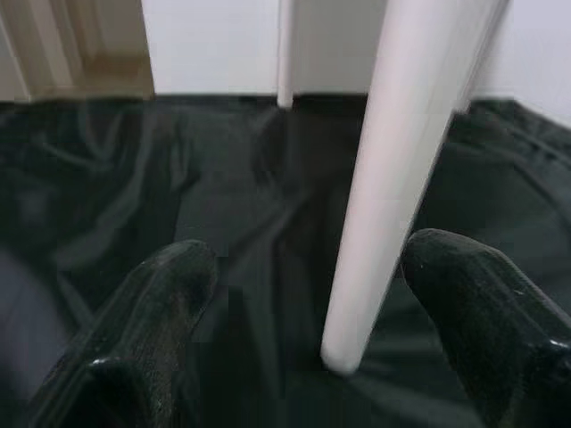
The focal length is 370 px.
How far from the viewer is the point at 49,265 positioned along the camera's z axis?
0.254 metres

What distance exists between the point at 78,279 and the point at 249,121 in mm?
310

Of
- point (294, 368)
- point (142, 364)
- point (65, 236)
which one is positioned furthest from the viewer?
point (65, 236)

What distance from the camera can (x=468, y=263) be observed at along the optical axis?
76 mm

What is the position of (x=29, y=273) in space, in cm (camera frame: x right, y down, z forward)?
(-17.6, 4.0, 24.6)

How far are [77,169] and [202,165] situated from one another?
0.392 feet

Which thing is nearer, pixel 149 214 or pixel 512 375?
pixel 512 375

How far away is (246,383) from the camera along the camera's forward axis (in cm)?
20.3

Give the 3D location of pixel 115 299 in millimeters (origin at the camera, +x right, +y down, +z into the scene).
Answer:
(-33, 16, 68)

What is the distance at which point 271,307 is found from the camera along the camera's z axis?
24.6 centimetres

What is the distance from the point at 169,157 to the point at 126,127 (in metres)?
0.087

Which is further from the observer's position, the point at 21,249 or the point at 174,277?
the point at 21,249

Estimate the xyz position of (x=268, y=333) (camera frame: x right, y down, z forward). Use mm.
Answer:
(-13, 76, 229)

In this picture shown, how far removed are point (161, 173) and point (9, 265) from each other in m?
0.153

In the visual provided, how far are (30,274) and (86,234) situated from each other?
48 mm

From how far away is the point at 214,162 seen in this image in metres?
0.393

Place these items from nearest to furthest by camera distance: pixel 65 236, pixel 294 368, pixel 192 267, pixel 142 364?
1. pixel 142 364
2. pixel 192 267
3. pixel 294 368
4. pixel 65 236

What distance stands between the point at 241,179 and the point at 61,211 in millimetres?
162

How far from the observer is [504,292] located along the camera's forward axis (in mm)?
66

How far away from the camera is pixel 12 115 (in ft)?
1.397

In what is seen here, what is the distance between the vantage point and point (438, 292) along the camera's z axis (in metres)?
0.082

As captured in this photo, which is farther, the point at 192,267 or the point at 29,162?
the point at 29,162

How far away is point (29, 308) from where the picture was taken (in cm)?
22.5
